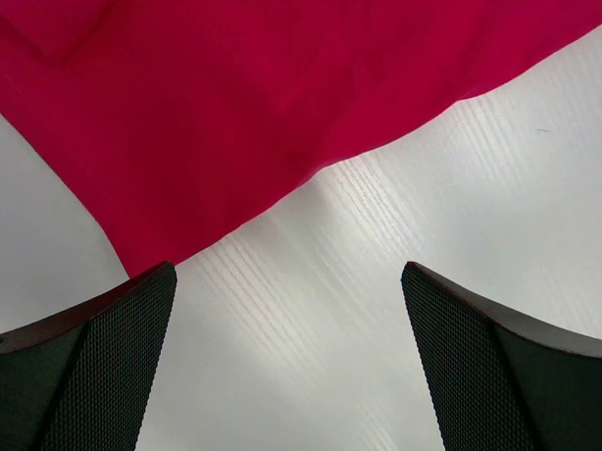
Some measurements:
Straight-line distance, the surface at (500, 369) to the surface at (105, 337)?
Roughly 9.3 cm.
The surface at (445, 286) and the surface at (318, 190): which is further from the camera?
The surface at (318, 190).
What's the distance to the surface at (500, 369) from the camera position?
Roughly 8.4 cm.
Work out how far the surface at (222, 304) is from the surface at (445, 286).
Roughly 14.4 cm.
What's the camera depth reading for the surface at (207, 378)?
Roughly 23.7 cm.
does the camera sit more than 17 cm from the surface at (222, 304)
Yes.
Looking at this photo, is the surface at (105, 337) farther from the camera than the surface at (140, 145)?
No.
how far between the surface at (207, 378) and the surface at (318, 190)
Roughly 13.5 cm.
